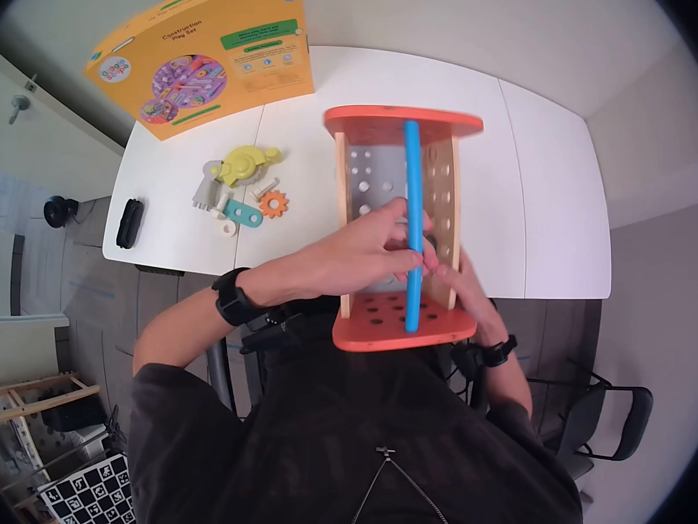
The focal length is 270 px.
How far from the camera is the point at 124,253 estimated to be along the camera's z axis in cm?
47.0

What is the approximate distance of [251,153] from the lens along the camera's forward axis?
454mm

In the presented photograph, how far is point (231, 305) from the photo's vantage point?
227 millimetres

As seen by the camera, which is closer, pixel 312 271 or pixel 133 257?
pixel 312 271

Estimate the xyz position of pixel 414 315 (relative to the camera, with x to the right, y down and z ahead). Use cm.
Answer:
(7.3, 5.9, 28.7)

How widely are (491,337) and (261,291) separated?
329 millimetres

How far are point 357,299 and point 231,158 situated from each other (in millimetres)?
355

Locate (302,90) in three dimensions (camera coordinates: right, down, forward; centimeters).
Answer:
(-9.9, -37.9, 50.0)

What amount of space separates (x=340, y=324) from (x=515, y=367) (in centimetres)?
29.5

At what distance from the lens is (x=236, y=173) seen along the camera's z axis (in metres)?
0.46

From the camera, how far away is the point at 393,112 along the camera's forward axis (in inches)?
8.58

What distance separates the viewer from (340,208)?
0.30 metres

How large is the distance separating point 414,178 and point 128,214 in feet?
2.01

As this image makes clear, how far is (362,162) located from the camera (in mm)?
374

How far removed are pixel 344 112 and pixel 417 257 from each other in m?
0.16

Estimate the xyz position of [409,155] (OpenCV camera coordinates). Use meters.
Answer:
(0.062, -0.106, 0.248)

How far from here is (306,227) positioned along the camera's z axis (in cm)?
49.2

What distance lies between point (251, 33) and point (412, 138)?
0.34 metres

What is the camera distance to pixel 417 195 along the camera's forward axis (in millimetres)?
256
